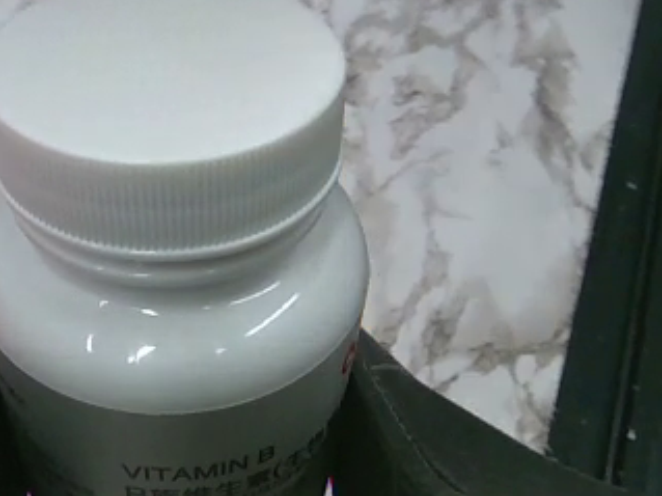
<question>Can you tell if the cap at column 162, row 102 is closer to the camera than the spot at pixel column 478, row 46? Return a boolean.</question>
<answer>True</answer>
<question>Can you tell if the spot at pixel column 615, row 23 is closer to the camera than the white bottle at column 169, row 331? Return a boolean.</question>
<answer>False</answer>
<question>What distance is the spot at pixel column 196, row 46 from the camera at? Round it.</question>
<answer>About 3 inches</answer>
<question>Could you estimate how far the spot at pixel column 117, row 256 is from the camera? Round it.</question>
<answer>About 3 inches</answer>
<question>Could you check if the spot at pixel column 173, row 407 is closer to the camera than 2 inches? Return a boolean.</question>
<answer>False</answer>
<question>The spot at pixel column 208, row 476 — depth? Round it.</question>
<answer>About 4 inches</answer>
